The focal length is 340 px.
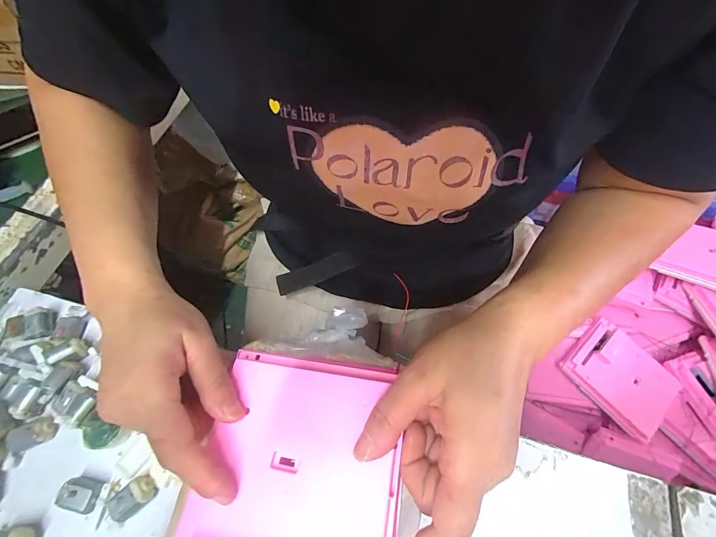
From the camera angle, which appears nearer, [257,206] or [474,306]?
[474,306]

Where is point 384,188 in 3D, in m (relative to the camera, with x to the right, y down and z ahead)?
(0.016, -0.048, 0.205)

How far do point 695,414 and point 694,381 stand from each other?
0.052 metres

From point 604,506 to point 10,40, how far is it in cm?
82.4

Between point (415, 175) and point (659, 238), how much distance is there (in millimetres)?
210

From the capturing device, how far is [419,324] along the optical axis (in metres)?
0.402

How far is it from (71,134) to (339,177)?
0.245m

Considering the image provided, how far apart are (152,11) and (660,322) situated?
0.876 meters

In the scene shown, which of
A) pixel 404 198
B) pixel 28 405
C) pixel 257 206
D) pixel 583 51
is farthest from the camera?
pixel 257 206

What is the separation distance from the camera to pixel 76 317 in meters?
0.329

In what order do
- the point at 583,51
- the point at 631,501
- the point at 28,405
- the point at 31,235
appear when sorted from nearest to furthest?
the point at 583,51, the point at 631,501, the point at 28,405, the point at 31,235

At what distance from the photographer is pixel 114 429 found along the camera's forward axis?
0.886ft

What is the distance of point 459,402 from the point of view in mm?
183

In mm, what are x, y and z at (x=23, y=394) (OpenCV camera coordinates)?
(-282, 106, 287)

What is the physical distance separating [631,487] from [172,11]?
44.2 cm

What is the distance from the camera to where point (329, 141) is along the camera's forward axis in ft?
0.600

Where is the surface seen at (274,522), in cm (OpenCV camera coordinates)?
(-4.8, 14.6, 19.5)

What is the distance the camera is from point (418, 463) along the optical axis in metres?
0.207

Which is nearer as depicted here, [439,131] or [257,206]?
[439,131]

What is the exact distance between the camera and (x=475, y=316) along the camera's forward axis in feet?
0.725

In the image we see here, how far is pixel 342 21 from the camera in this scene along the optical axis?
0.152 meters

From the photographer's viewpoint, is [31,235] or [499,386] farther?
[31,235]

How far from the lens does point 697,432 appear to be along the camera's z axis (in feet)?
1.811
